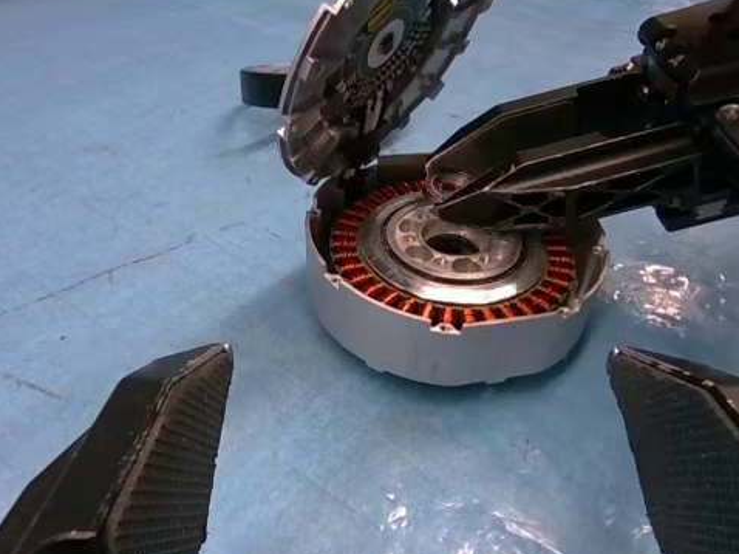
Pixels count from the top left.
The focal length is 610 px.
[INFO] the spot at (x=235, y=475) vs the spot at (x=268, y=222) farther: The spot at (x=268, y=222).
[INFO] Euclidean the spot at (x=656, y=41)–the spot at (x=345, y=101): 90 millimeters.
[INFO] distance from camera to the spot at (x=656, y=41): 175 millimeters.
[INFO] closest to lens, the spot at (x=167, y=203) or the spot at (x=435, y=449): The spot at (x=435, y=449).
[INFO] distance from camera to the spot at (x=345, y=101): 179 millimeters.
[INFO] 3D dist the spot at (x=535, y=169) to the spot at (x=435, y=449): 83 millimeters.
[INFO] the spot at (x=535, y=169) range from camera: 174 millimeters.
